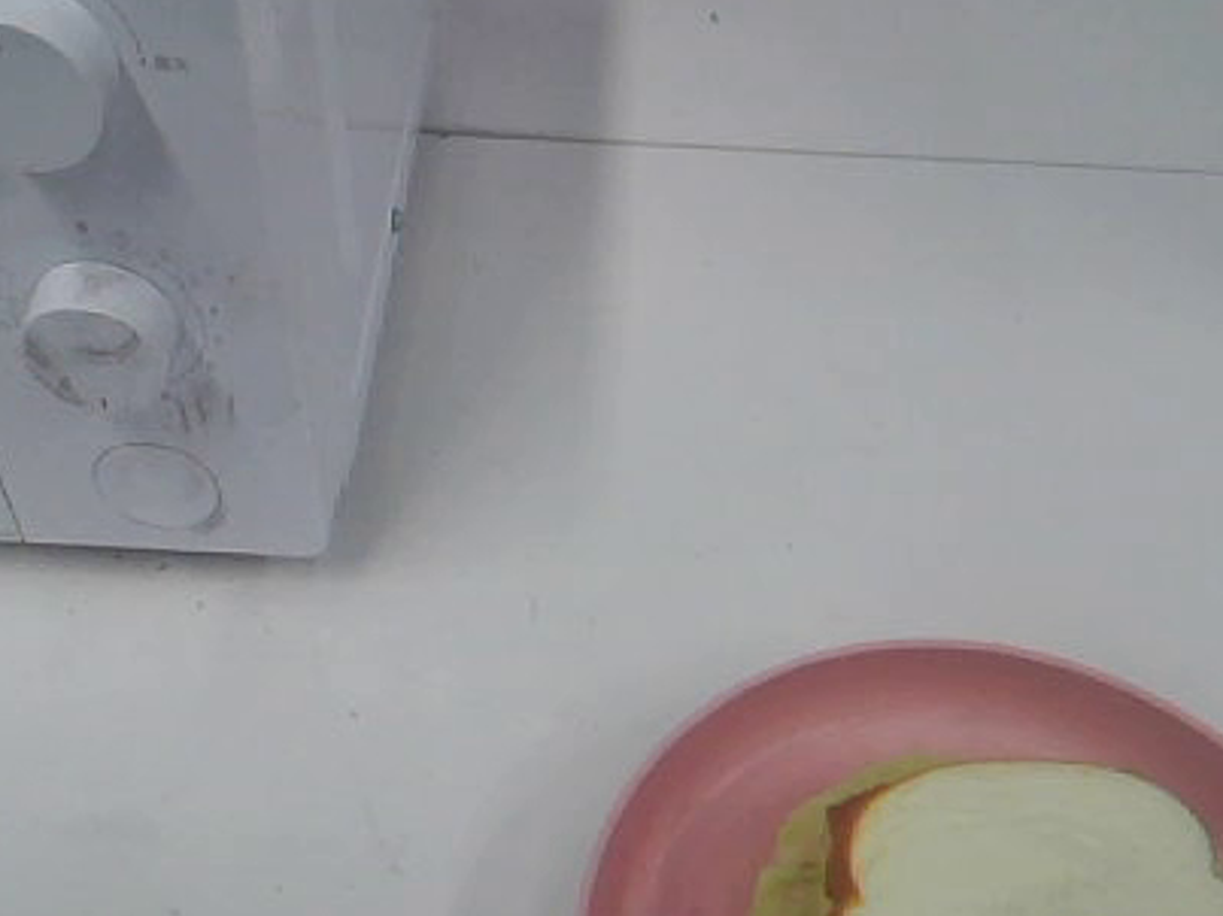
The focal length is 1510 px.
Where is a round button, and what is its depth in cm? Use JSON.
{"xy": [156, 486], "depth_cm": 43.8}
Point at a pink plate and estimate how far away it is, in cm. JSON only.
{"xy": [690, 841], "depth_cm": 41.3}
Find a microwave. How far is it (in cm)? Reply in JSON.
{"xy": [1, 259], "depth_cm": 37.5}
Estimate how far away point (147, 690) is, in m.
0.453
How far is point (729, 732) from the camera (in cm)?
42.0
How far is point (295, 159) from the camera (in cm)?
38.3
